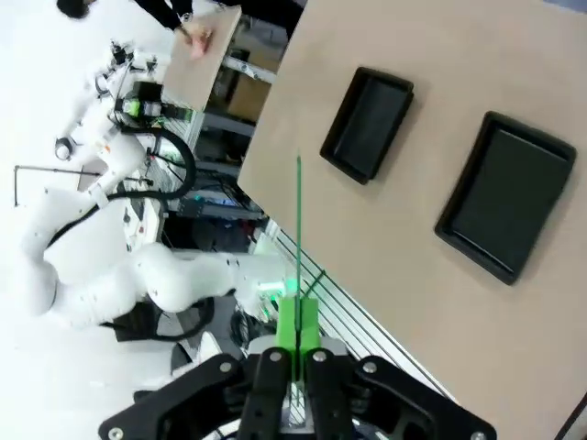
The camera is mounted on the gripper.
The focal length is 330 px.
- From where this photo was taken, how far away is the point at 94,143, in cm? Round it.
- roughly 63 centimeters
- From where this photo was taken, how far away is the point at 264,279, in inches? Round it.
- roughly 35 inches
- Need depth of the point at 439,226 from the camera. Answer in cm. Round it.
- roughly 42 centimeters
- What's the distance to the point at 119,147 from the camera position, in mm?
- roughly 657 millimeters
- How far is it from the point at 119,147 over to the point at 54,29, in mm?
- roughly 2792 millimeters
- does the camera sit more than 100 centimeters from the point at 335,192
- no
